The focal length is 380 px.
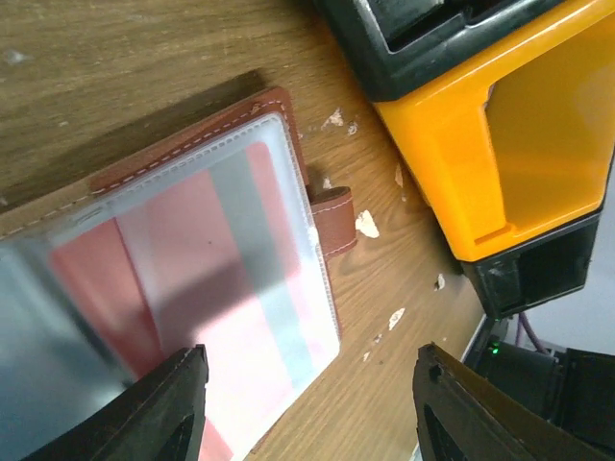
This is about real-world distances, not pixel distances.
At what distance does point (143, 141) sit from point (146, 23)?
0.081 feet

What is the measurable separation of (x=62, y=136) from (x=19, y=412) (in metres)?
0.052

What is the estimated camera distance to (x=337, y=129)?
0.452 feet

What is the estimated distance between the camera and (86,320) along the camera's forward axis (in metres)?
0.074

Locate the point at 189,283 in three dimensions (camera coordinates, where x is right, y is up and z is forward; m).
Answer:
(-0.027, -0.012, 0.088)

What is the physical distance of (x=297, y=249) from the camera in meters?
0.111

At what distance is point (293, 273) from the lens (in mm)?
112

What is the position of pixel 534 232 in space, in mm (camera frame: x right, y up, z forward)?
(109, 1, 178)

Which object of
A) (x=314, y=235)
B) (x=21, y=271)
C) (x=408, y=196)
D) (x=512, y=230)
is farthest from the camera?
(x=408, y=196)

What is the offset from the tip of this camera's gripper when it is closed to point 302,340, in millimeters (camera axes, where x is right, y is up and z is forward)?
(-2, 0, 27)

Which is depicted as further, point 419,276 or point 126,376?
point 419,276

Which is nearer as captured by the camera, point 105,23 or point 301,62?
point 105,23

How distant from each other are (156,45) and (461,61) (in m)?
0.074

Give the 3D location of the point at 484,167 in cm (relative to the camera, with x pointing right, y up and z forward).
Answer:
(6.5, 2.4, 13.7)

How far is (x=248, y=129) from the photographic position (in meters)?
0.090

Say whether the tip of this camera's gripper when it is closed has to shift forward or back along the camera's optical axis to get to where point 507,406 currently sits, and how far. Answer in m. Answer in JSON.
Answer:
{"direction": "back", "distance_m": 0.033}

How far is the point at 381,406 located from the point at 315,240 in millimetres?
150

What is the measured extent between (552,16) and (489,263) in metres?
0.137

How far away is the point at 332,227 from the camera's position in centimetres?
12.2

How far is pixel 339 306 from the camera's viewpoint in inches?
6.36

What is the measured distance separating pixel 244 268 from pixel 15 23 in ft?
0.216

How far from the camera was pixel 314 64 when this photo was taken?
12.2 centimetres

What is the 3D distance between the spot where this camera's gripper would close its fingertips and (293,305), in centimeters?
2.4

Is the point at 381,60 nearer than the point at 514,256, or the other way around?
the point at 381,60

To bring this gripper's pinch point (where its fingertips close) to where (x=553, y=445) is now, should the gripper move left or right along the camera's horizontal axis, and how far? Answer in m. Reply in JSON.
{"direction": "right", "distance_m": 0.033}

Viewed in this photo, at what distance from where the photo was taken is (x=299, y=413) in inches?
5.95

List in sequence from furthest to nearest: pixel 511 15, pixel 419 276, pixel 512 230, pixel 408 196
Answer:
1. pixel 419 276
2. pixel 408 196
3. pixel 512 230
4. pixel 511 15
